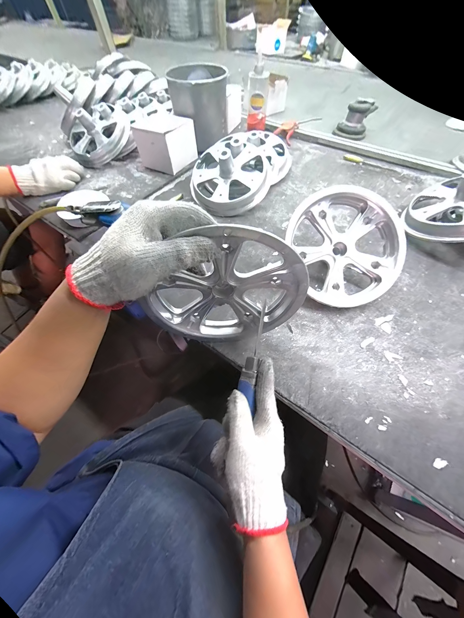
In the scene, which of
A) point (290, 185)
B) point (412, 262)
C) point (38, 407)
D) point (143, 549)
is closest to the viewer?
point (143, 549)

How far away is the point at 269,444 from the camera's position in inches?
10.46

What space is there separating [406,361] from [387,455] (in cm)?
15.0

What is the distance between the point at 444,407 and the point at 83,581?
1.501 feet

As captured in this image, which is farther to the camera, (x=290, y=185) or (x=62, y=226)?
(x=290, y=185)

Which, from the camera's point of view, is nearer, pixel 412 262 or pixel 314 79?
pixel 412 262

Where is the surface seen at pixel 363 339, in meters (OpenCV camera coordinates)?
(0.229, 0.052, 0.368)

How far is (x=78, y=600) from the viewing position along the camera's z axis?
15.4 centimetres

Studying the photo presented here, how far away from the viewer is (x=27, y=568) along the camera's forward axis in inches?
6.66

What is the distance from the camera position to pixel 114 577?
178 millimetres

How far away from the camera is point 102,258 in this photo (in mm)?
194

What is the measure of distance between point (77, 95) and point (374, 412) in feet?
3.683

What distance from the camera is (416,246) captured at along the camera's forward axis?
0.481m

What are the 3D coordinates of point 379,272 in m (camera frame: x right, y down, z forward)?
(0.276, -0.069, 0.395)

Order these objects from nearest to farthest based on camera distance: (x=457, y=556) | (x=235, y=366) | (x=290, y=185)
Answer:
(x=235, y=366), (x=290, y=185), (x=457, y=556)

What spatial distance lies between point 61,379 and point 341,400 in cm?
37.9

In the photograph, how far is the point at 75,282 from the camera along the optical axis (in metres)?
0.203

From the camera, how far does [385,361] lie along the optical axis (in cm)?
34.7

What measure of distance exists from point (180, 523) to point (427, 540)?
41.80 inches

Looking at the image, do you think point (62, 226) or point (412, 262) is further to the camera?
point (62, 226)

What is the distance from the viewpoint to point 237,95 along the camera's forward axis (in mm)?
768

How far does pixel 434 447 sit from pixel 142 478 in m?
0.392

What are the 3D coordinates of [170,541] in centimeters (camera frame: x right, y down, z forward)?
(-6.6, 25.0, 22.7)
